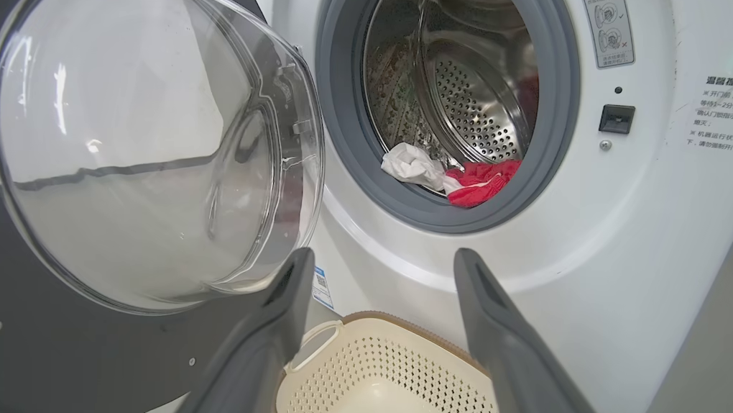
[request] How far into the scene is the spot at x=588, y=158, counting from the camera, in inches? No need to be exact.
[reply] 12 inches
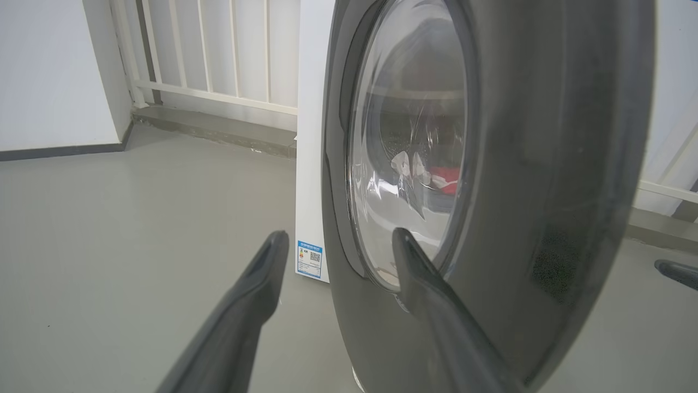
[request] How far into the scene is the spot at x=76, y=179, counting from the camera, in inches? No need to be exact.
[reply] 33 inches
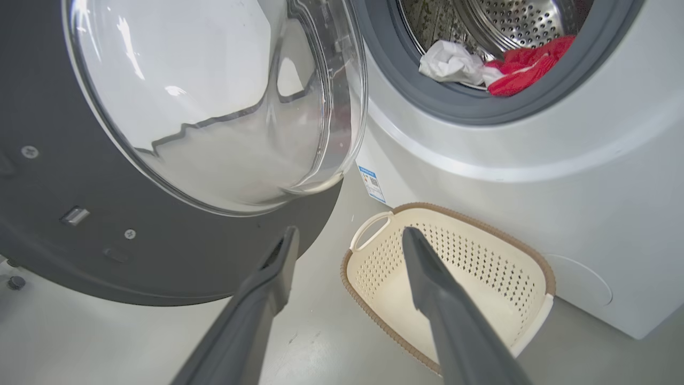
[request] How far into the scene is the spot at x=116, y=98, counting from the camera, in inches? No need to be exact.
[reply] 7 inches
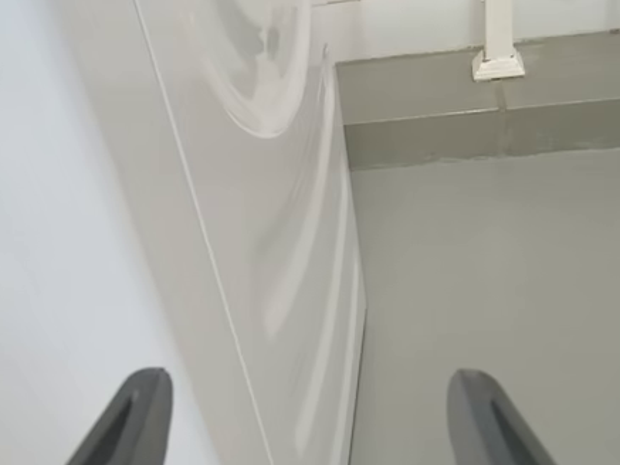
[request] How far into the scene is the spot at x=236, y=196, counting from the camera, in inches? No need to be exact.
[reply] 13 inches
